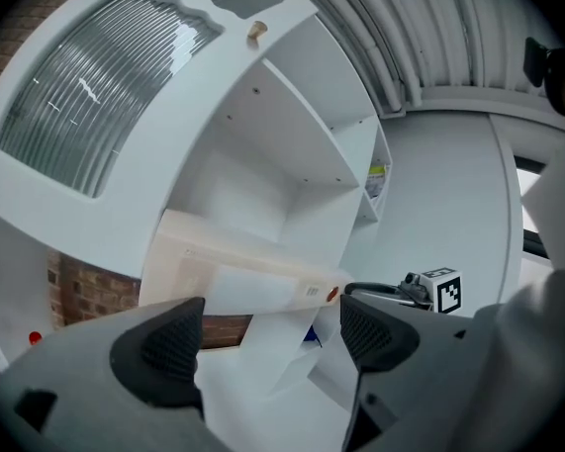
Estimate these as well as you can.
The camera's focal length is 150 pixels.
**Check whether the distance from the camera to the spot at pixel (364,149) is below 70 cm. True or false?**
True

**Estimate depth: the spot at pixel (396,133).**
Looks like 96.4 cm.

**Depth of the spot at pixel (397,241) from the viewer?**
Maybe 79.5 cm.

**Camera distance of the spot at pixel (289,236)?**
I'd estimate 53.0 cm.

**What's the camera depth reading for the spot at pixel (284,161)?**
43.9 cm, roughly.

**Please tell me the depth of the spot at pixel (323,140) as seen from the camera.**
Somewhere near 28.9 cm.

